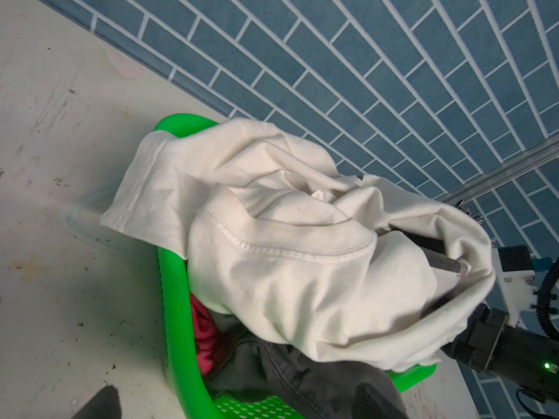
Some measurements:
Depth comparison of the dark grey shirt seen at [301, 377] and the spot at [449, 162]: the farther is the spot at [449, 162].
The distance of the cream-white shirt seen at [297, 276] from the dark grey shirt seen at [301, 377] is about 3 inches.
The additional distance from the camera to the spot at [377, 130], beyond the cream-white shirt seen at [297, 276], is 18 inches.
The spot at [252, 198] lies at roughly 9 inches from the camera.
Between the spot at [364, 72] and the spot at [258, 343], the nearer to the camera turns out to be the spot at [258, 343].
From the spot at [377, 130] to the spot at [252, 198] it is 19 inches.
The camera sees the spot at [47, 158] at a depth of 9 inches.
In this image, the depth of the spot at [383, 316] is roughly 8 inches.
